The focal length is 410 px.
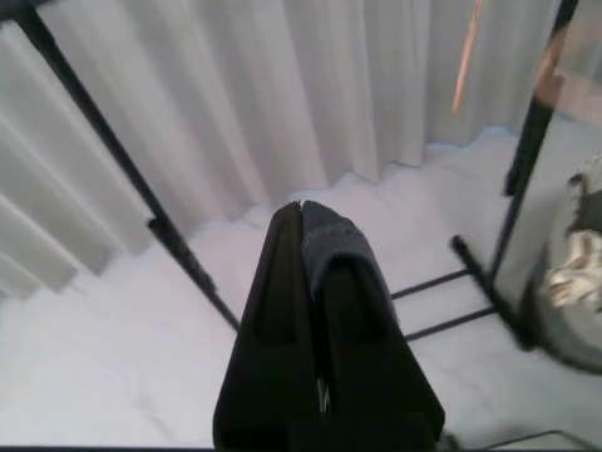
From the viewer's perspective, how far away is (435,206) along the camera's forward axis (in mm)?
1524

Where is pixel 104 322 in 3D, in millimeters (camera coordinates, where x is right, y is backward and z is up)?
(-739, -1476, -362)

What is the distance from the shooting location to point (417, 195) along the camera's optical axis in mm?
1570

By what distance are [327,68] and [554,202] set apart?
2.914ft

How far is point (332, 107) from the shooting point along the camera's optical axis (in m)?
1.39

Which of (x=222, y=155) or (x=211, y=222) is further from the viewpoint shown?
(x=211, y=222)

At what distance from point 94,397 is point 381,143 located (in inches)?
52.49

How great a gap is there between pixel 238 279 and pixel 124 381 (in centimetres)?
51.6

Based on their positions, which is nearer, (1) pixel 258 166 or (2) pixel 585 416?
(2) pixel 585 416

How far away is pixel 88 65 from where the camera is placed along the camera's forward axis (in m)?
1.07

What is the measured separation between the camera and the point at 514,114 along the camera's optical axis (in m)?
1.60

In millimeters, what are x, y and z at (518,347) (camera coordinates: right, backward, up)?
(600, -1174, -336)

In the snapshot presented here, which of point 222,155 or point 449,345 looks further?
point 222,155

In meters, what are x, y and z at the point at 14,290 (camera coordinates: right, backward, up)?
(-1.164, -1.557, -0.263)

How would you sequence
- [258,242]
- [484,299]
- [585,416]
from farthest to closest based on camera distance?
[258,242], [484,299], [585,416]

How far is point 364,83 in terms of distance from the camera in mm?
1295

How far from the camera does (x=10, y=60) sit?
1.00 meters

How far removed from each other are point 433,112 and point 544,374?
90.8 centimetres

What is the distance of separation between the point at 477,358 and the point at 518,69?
972 mm

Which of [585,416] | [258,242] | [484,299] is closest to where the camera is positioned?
[585,416]

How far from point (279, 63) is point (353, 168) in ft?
1.88

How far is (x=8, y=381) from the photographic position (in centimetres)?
140.0

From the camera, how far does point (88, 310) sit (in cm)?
151.8
